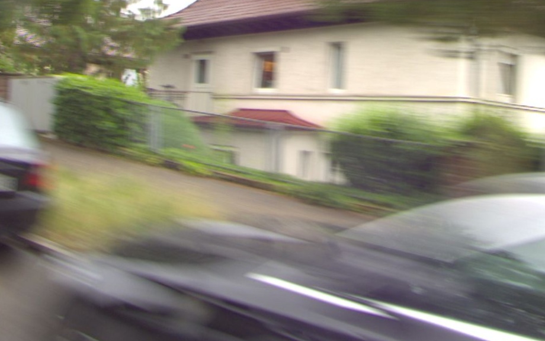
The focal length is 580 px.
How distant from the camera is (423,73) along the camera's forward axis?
13.4 meters

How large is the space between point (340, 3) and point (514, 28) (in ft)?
4.93

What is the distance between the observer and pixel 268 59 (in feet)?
64.9

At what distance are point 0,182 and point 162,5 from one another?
13212 millimetres

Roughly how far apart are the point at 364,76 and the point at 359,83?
0.21m

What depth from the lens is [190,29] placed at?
18.8 metres

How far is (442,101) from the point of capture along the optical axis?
42.5 ft

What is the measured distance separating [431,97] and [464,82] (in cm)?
83

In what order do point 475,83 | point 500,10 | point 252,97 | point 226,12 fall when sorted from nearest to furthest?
point 500,10
point 475,83
point 252,97
point 226,12

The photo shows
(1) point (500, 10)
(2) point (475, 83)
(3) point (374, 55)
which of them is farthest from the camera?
(3) point (374, 55)

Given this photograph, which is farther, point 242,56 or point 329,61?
point 242,56

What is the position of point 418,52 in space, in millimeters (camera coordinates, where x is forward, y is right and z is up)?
(13432, 3455, 2677)

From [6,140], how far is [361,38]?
10864 millimetres

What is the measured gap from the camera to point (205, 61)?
810 inches

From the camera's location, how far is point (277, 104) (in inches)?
670

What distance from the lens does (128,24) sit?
1904cm

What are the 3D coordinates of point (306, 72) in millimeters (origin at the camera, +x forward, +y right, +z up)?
(16149, 961, 2655)

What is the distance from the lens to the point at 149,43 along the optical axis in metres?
15.9

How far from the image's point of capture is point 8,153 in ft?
15.7

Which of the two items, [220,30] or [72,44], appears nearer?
[72,44]

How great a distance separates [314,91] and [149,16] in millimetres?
4925

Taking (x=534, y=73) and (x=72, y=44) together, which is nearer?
(x=534, y=73)

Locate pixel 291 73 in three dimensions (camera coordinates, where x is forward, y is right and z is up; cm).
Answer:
(1653, 57, 266)
